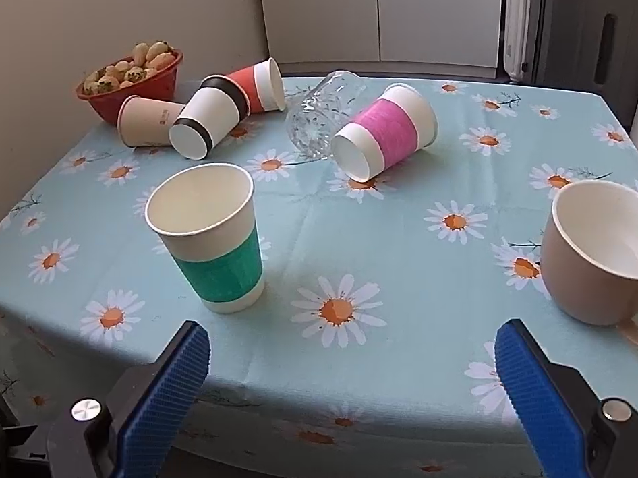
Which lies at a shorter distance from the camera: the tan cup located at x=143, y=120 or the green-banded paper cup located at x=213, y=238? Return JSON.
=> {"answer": "green-banded paper cup"}
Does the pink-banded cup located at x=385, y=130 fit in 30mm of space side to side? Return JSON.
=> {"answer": false}
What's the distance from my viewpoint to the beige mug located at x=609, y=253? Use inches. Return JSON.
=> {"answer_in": 11.2}
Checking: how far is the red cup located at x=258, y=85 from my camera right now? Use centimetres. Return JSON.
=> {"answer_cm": 50.5}
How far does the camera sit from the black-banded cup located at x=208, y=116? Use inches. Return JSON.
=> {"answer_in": 17.8}
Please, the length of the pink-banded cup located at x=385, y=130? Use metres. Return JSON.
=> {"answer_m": 0.111}
